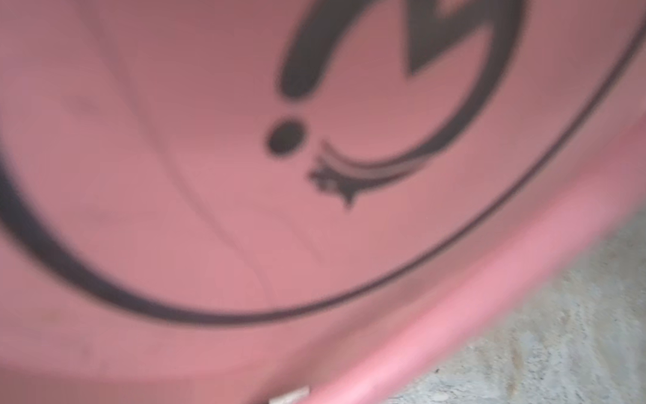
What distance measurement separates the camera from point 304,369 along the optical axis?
83mm

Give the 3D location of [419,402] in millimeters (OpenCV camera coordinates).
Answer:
(51, 100, 231)

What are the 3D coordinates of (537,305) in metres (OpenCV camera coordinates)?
(0.107, 0.048, 0.219)

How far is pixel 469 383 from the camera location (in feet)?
0.73

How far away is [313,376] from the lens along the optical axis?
0.08 meters

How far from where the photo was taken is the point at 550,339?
21.5cm

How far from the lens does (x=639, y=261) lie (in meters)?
0.21

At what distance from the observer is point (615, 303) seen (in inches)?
8.21

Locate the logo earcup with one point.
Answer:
(234, 68)

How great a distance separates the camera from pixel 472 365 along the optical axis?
225mm

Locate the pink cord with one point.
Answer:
(357, 388)

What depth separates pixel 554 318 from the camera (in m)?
0.22
